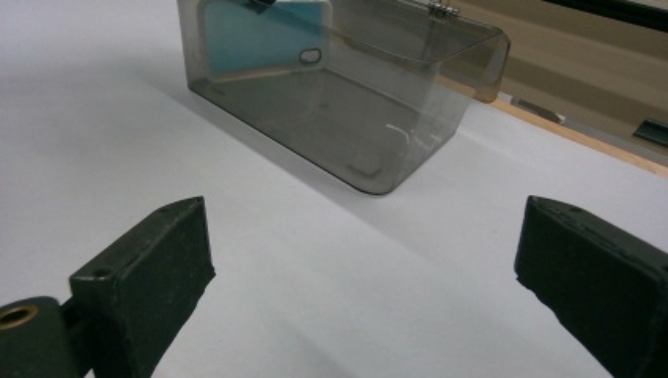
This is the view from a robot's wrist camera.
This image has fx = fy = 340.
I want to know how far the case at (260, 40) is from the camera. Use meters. 0.235 m
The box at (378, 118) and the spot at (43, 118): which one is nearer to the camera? The box at (378, 118)
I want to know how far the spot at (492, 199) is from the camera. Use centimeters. 26.5 cm
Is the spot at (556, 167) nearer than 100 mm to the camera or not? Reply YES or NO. NO
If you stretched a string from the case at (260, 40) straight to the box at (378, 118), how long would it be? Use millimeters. 102 mm
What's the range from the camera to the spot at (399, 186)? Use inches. 10.1 in
